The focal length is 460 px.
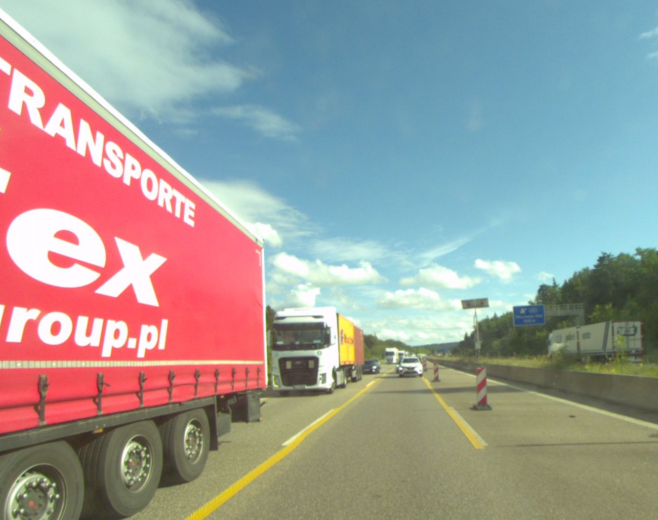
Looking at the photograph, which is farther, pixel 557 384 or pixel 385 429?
pixel 557 384

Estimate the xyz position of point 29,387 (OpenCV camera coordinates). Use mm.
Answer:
(-2142, 948, 3626)

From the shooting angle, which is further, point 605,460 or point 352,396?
point 352,396

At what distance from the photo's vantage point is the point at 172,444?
18.4ft

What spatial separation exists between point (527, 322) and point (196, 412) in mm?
67770

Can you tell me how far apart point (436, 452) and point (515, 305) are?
213ft

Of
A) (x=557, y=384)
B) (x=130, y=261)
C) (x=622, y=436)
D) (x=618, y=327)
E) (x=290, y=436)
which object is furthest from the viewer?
(x=618, y=327)

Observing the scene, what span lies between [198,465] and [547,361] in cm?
2055

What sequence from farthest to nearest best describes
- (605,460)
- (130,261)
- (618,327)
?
(618,327) > (605,460) > (130,261)

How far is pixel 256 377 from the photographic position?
8407 millimetres

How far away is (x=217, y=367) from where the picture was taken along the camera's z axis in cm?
684

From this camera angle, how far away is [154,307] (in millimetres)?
5438

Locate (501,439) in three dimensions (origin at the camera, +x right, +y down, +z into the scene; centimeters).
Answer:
(329, 336, 799)

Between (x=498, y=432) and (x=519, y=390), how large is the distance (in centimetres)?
1038

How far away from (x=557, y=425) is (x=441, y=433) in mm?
2732

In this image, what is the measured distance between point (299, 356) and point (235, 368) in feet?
40.0

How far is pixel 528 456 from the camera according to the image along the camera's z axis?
6489 millimetres

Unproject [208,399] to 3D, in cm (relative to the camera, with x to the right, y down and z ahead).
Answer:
(-165, 193, 647)

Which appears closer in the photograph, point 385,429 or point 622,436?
point 622,436

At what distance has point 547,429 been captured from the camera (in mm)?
8633

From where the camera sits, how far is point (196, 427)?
20.4 feet

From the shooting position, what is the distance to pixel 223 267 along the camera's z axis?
7533 millimetres

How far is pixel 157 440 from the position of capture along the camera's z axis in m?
5.59
